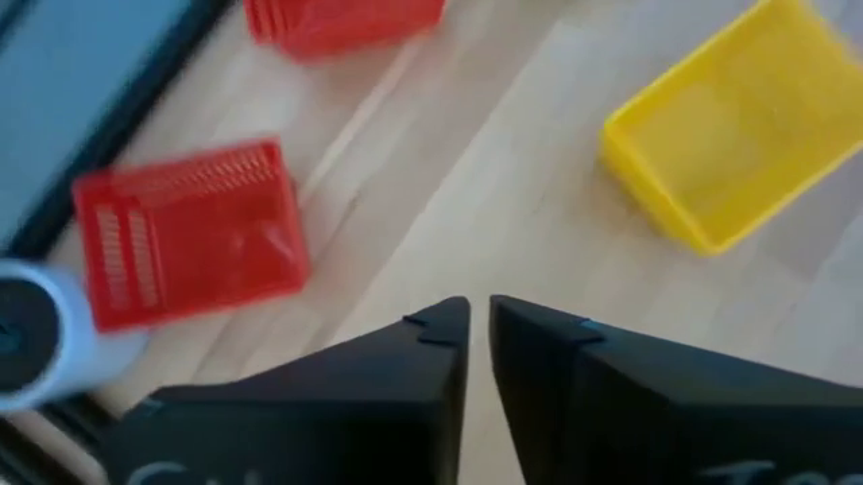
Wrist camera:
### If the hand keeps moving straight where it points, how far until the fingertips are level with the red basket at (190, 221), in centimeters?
Around 24.5 centimeters forward.

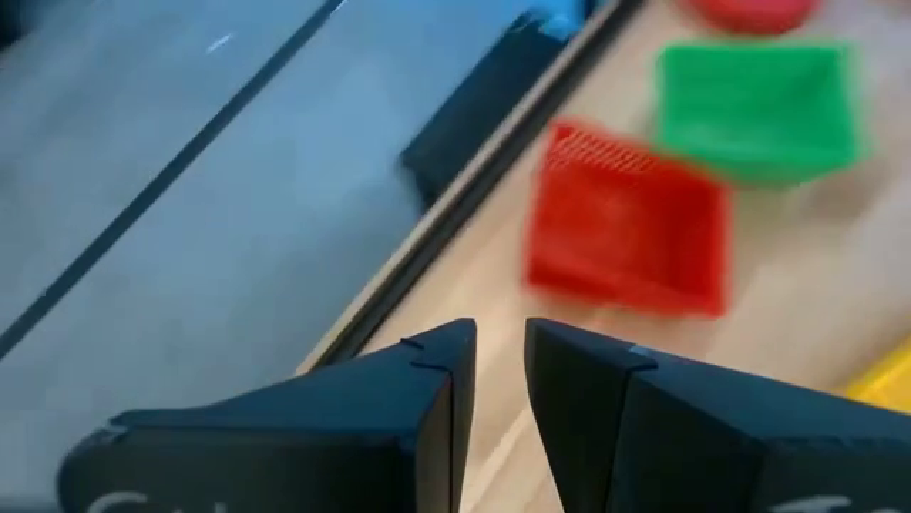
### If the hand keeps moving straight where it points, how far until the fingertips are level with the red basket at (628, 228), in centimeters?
Around 31.7 centimeters forward.

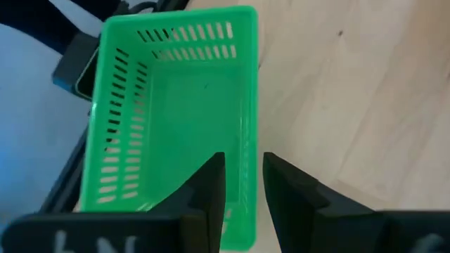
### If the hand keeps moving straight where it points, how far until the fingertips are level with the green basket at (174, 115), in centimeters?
Around 10.3 centimeters forward.

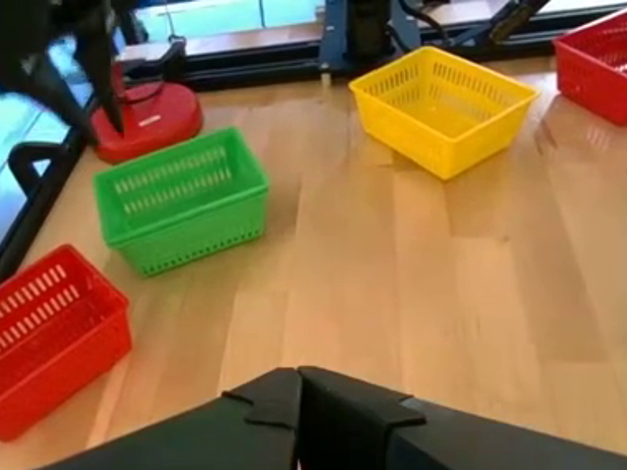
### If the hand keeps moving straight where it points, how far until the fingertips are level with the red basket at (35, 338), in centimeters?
Around 35.2 centimeters forward.

